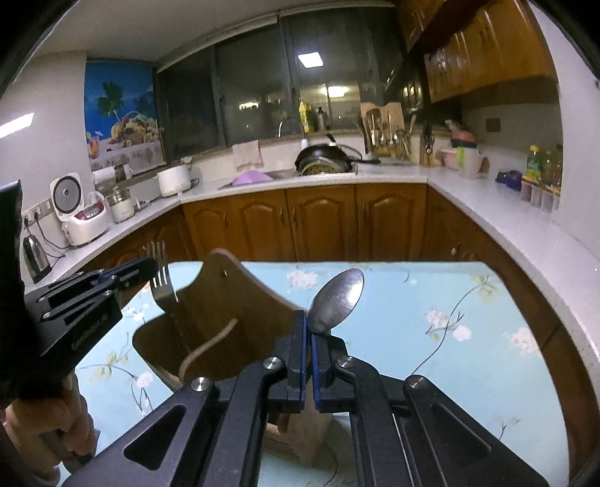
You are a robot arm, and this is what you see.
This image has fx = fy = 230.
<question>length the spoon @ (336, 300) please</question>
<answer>3.8 centimetres</answer>
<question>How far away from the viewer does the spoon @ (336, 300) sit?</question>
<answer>10.8 centimetres</answer>
